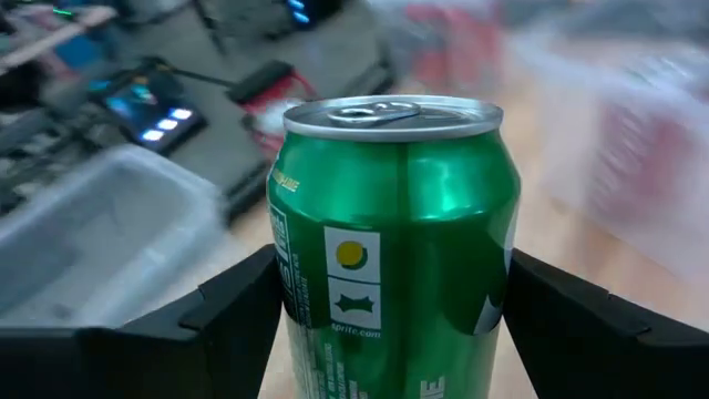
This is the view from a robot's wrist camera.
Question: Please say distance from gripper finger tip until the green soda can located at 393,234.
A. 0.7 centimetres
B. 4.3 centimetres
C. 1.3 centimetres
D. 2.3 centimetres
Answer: B

